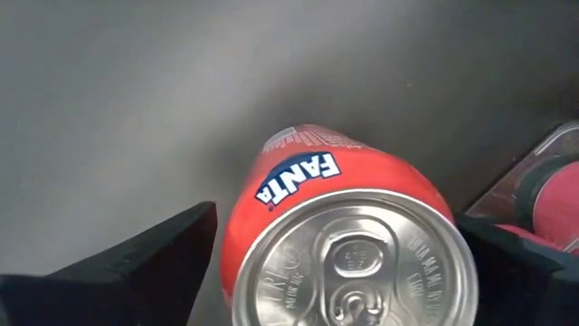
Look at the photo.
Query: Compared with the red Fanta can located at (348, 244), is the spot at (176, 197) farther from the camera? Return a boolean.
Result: true
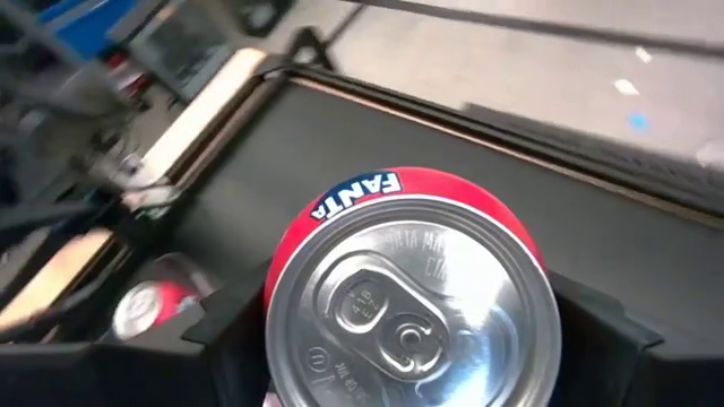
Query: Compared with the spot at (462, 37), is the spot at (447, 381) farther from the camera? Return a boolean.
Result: false
